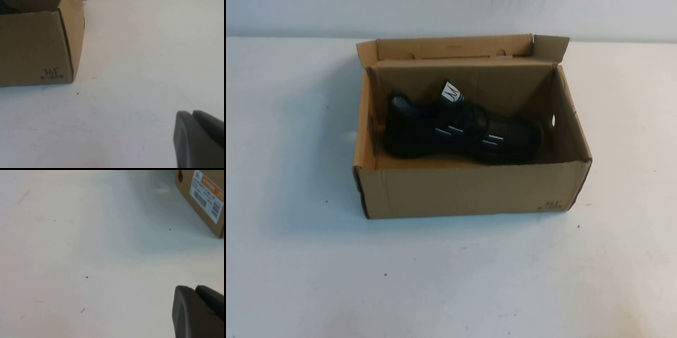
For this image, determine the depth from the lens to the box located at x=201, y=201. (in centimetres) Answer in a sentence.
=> I'd say 36.7 cm.
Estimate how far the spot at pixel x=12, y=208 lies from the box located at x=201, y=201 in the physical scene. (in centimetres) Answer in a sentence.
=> It comes to 35.5 cm.
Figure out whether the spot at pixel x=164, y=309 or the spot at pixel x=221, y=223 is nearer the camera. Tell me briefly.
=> Should be the spot at pixel x=164, y=309.
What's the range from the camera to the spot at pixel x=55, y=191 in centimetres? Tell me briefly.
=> Depth: 47.4 cm.
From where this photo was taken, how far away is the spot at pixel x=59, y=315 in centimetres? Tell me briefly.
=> Maybe 24.3 cm.
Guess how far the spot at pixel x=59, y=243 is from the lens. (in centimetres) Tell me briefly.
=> Roughly 33.9 cm from the viewpoint.
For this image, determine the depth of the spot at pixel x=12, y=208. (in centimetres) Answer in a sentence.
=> That's 42.5 cm.
